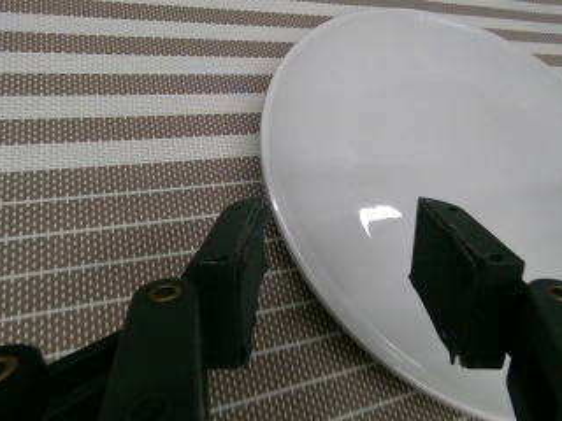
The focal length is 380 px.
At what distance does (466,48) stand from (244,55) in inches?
4.59

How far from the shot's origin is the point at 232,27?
0.195m

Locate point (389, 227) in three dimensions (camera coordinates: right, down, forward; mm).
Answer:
(42, 6, 144)

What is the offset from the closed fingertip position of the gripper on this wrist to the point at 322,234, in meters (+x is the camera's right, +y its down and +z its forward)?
(-0.005, 0.001, 0.011)

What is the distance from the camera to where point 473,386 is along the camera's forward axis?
0.102m

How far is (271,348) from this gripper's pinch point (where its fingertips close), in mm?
49

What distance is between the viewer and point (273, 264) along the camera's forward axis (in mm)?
142

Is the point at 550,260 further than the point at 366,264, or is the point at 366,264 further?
the point at 550,260

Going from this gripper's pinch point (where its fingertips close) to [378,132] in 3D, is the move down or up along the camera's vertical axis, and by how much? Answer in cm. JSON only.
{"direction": "up", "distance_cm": 4.1}

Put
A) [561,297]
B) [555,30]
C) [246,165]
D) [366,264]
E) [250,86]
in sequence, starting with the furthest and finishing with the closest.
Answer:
1. [555,30]
2. [250,86]
3. [246,165]
4. [366,264]
5. [561,297]

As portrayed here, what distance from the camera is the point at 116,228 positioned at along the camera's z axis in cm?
13.5

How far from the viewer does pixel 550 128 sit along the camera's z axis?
0.185 meters

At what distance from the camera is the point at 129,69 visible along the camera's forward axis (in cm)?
16.8

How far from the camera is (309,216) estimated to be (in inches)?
4.91

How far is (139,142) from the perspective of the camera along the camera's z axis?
15.2 cm

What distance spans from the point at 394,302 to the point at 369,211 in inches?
1.50

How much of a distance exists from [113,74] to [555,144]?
0.213m

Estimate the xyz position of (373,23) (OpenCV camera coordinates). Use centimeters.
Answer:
(4.7, -9.6, 19.1)

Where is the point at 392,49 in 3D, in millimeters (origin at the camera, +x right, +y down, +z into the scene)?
(57, -82, 189)

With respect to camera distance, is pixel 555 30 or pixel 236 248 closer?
pixel 236 248

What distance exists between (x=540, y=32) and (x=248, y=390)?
331mm

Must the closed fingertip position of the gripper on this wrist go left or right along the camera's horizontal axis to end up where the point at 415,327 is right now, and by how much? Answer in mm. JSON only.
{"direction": "right", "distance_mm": 23}

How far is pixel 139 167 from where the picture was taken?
0.147 meters

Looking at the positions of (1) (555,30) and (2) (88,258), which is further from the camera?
(1) (555,30)

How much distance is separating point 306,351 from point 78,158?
4.24 inches

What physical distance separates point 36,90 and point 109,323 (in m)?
0.097

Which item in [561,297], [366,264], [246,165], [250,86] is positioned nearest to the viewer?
[561,297]
